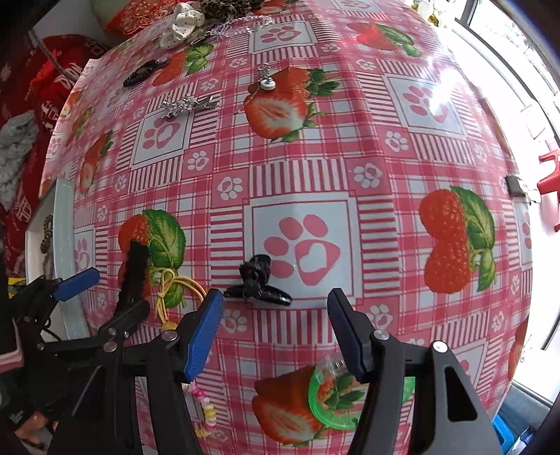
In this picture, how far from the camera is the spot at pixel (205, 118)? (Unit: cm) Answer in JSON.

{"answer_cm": 16.3}

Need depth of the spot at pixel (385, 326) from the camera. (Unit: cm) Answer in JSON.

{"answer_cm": 11.9}

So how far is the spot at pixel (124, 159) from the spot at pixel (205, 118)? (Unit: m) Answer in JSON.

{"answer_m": 0.104}

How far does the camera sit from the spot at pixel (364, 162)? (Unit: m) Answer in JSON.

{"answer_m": 0.133}

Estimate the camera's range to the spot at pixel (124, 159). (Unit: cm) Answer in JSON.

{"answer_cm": 17.9}

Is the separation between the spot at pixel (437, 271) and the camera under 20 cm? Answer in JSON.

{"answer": true}

